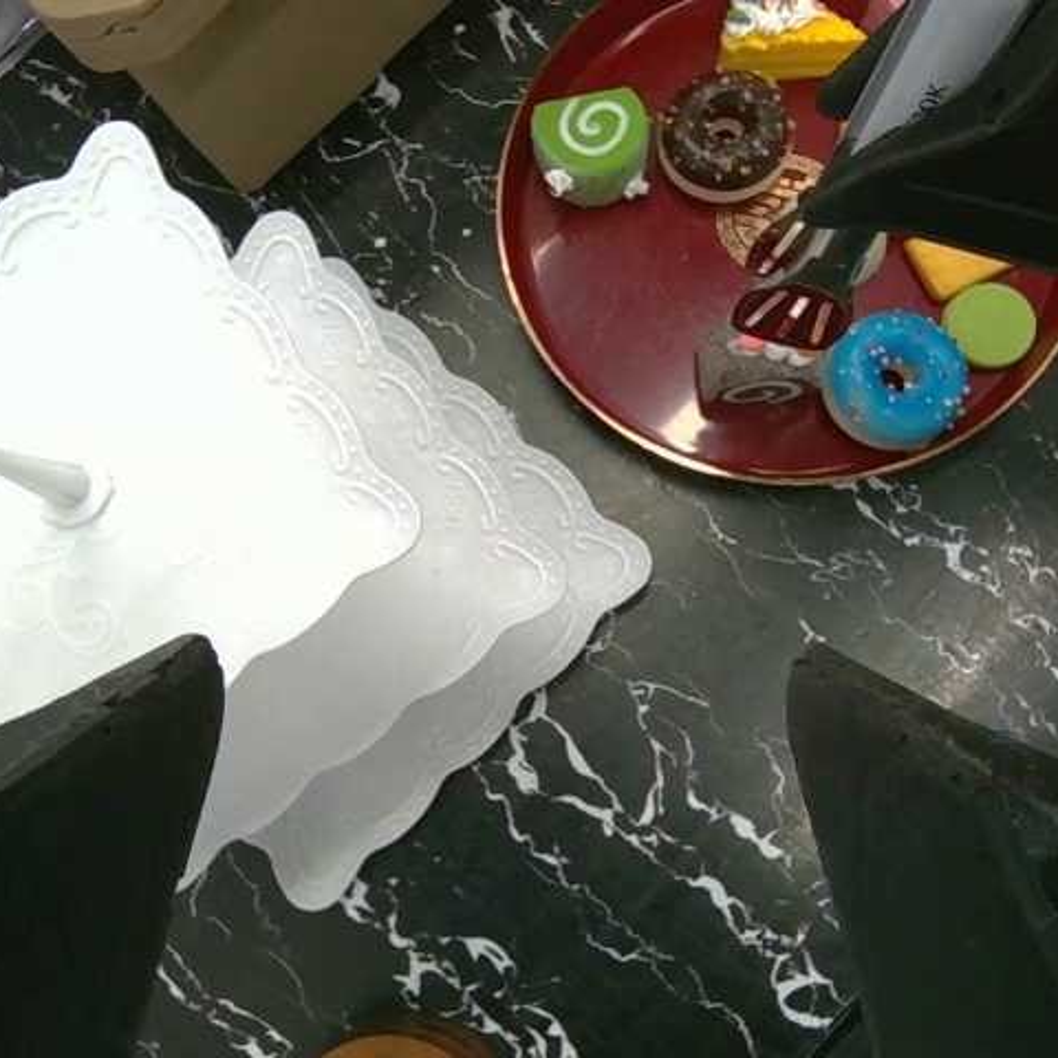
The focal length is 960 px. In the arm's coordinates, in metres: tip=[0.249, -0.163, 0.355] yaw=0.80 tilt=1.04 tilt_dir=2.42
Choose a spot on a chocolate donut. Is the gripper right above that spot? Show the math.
Chocolate donut: pixel (724, 133)
Where the gripper would land: (567, 680)
Offset right in the picture ≈ 0.083 m
Offset up in the picture ≈ 0.279 m
Picture right, in the arm's axes = (cos(yaw), sin(yaw)) = (cos(0.80), sin(0.80)) = (0.697, 0.717)
Picture up, in the arm's axes = (-sin(yaw), cos(yaw)) = (-0.717, 0.697)
Move = offset right · picture right + offset up · picture up = 0.083 · (0.697, 0.717) + 0.279 · (-0.717, 0.697) = (-0.142, 0.254) m
Goal = tip + move = (0.249, -0.163) + (-0.142, 0.254) = (0.107, 0.091) m
Length of the move = √((-0.142)² + 0.254²) = 0.291 m
Lined up (within 0.02 m)? 0.291 ≥ 0.02, so no
